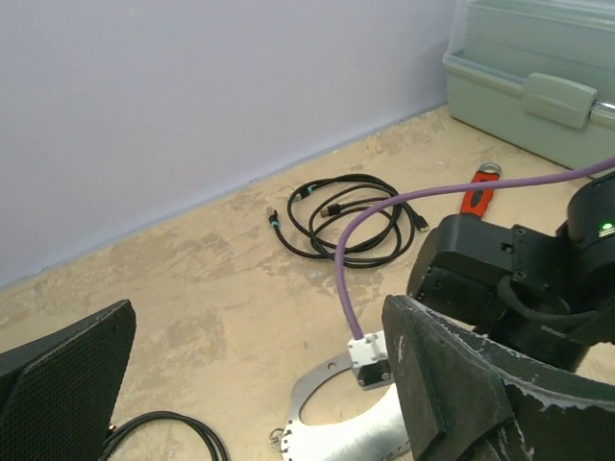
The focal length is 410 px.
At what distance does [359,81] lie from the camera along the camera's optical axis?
0.745 meters

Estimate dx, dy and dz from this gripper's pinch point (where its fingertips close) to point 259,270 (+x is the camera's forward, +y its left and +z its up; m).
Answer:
(0.434, 0.053, -0.031)

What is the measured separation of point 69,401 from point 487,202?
59.5 cm

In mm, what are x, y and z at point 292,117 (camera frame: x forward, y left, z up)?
(728, 27, 198)

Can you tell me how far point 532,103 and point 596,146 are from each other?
0.331 ft

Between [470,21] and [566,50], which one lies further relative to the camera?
[470,21]

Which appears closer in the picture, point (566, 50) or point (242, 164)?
point (566, 50)

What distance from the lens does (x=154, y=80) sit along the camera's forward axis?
1.938 feet

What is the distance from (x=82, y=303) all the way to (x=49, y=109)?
27.9 centimetres

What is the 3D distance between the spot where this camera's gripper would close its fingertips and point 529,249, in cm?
18.8

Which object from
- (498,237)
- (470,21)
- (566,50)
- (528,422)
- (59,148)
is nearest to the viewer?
(528,422)

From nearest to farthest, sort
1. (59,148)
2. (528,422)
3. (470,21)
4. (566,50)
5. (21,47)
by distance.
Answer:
(528,422), (21,47), (566,50), (59,148), (470,21)

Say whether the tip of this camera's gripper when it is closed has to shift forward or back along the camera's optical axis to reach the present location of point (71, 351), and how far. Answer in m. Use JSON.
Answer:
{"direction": "back", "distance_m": 0.054}

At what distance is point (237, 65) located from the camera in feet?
2.074

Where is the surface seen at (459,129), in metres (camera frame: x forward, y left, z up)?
(0.751, -0.271, 0.181)

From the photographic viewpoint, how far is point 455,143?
72.2cm

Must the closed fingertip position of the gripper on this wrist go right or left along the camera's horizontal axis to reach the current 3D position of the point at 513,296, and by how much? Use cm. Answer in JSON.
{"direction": "right", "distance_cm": 13.5}

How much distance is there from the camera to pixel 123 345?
0.405 feet

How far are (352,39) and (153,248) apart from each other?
1.557 feet

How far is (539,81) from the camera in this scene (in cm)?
57.8

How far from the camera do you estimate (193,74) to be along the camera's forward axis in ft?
2.005

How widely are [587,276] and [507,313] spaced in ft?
0.177

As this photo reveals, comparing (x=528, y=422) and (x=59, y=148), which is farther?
(x=59, y=148)

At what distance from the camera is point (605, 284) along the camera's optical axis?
8.70 inches

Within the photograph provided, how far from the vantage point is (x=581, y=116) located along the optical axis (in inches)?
21.79

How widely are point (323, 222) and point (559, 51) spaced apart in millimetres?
387

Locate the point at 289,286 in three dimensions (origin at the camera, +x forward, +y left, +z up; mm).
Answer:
(552, 25, -75)
